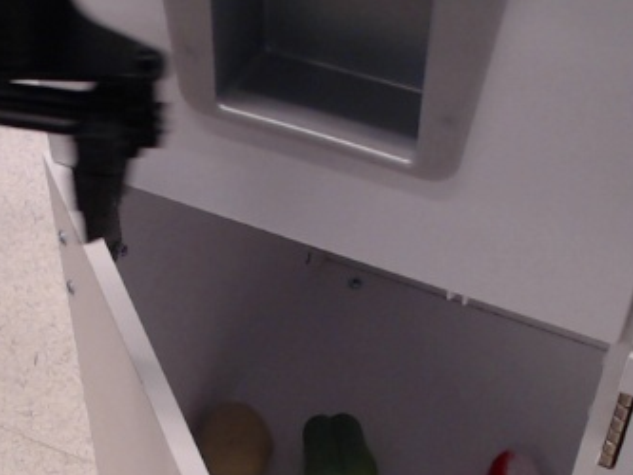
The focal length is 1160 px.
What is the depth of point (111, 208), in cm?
36.9
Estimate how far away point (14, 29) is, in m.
0.323
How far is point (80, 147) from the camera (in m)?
0.349
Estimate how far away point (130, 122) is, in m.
0.350
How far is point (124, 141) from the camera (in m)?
0.350
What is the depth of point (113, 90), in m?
0.346
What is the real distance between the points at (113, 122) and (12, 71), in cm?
3.2
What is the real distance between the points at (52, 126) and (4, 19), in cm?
4.3
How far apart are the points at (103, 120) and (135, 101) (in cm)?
1.2
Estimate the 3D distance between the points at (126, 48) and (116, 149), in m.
0.029
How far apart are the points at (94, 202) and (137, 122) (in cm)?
3.2
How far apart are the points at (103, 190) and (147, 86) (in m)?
0.038
